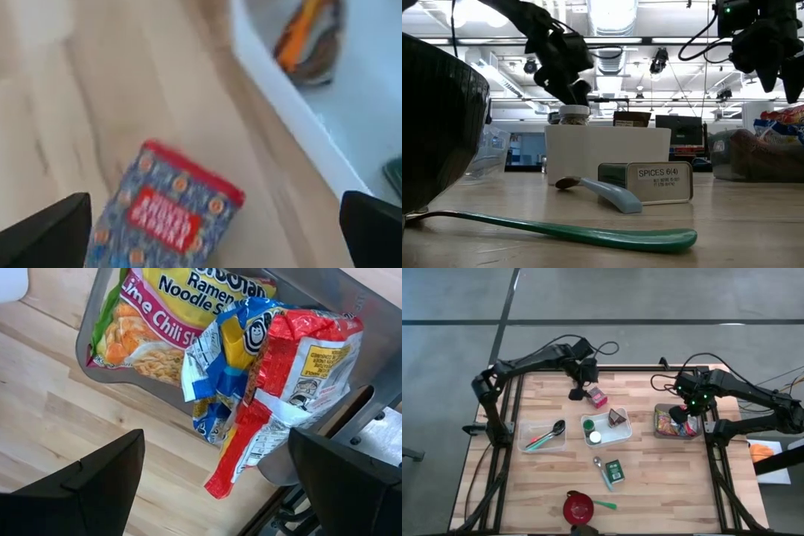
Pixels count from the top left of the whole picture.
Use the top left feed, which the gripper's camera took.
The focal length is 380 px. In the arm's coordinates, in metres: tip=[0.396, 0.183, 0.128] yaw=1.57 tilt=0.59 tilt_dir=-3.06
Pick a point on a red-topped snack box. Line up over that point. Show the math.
Red-topped snack box: pixel (161, 228)
Spot straight below the gripper: (212, 218)
Offset right in the picture ≈ -0.028 m
Offset up in the picture ≈ -0.005 m
Picture right, in the arm's axes = (cos(yaw), sin(yaw)) = (cos(1.57), sin(1.57)) = (0.001, 1.000)
Picture up, in the arm's axes = (-sin(yaw), cos(yaw)) = (-1.000, 0.001)
Move = offset right × picture right + offset up × picture up = -0.028 × (0.001, 1.000) + (-0.005) × (-1.000, 0.001) = (0.005, -0.028) m
New position = tip + move = (0.396, 0.183) + (0.005, -0.028) = (0.401, 0.155) m
Length of the move = √(0.005² + (-0.028)²) = 0.028 m
Lined up before the move (within 0.02 m)? 0.028 ≥ 0.02, so no
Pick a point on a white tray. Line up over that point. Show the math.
White tray: pixel (297, 112)
Spot straight below the gripper: (212, 218)
Offset right in the picture ≈ 0.049 m
Offset up in the picture ≈ 0.058 m
Picture right, in the arm's axes = (cos(yaw), sin(yaw)) = (cos(1.57), sin(1.57)) = (0.001, 1.000)
Picture up, in the arm's axes = (-sin(yaw), cos(yaw)) = (-1.000, 0.001)
Move = offset right × picture right + offset up × picture up = 0.049 × (0.001, 1.000) + 0.058 × (-1.000, 0.001) = (-0.058, 0.049) m
New position = tip + move = (0.396, 0.183) + (-0.058, 0.049) = (0.338, 0.232) m
Length of the move = √((-0.058)² + 0.049²) = 0.076 m
Lined up before the move (within 0.02 m)? 0.076 ≥ 0.02, so no
